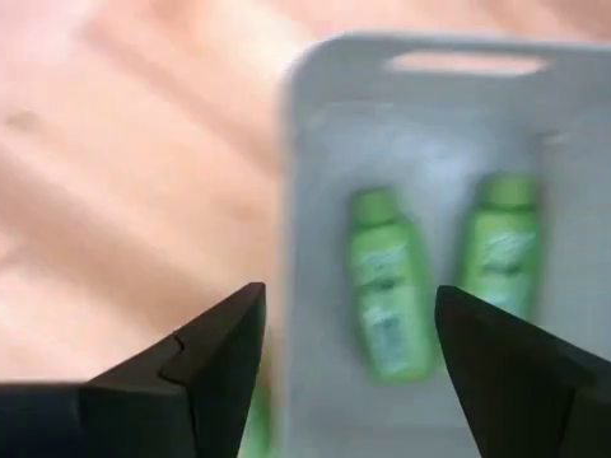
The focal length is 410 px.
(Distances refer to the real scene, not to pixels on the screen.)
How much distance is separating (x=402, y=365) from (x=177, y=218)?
136 millimetres

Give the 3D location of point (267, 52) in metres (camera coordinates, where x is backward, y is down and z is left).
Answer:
(-0.206, -0.088, 0.019)

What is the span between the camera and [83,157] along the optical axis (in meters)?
0.210

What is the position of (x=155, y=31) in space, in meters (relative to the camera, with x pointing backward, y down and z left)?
(-0.204, -0.097, 0.074)

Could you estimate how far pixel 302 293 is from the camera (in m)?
0.221

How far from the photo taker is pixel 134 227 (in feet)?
0.703

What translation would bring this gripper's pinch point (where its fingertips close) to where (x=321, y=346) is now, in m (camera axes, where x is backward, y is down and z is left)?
(-0.116, 0.045, 0.003)

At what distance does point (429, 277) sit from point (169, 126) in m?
0.156

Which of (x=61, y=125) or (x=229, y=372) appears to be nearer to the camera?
(x=229, y=372)

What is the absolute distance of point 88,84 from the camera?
0.675 ft

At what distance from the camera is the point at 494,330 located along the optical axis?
0.252 feet

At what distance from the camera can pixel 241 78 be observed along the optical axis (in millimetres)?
207

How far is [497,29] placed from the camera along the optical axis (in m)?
0.208

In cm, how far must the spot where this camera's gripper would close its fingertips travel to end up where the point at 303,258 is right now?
11.1

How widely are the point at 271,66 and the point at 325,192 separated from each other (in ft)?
0.225

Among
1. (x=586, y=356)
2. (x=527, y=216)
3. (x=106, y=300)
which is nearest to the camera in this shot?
(x=586, y=356)

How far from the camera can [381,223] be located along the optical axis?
0.641 feet

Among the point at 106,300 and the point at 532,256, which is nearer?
the point at 532,256

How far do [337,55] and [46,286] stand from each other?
192 mm

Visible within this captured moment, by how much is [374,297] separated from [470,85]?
11.9 centimetres

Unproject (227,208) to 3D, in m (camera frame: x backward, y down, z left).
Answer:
(-0.214, -0.011, 0.040)

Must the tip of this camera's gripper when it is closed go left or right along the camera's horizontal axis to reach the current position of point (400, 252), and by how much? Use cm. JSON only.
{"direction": "right", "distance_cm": 3.2}

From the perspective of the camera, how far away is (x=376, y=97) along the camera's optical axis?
21.0 cm

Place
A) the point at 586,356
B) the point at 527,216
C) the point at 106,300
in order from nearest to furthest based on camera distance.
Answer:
the point at 586,356 < the point at 527,216 < the point at 106,300

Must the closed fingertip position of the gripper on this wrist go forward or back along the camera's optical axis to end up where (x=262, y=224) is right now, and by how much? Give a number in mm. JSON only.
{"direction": "forward", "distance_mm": 107}

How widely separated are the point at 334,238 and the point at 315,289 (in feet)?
0.096

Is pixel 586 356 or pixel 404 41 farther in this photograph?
pixel 404 41
